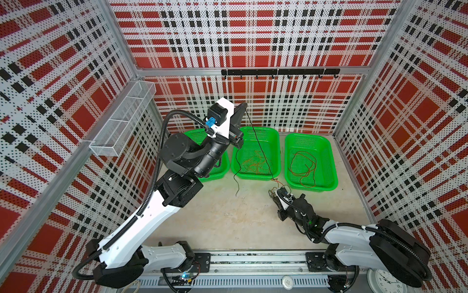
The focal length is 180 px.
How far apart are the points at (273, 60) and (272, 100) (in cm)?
25.1
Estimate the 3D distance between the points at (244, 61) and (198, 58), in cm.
22.7
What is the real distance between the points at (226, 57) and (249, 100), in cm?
28.3
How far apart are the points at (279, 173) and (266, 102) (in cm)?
45.6
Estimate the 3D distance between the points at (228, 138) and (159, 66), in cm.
75.6
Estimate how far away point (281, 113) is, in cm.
117.4
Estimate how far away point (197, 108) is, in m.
1.116
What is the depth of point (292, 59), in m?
0.886
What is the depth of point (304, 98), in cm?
106.8
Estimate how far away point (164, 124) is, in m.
0.402
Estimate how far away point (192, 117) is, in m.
0.344
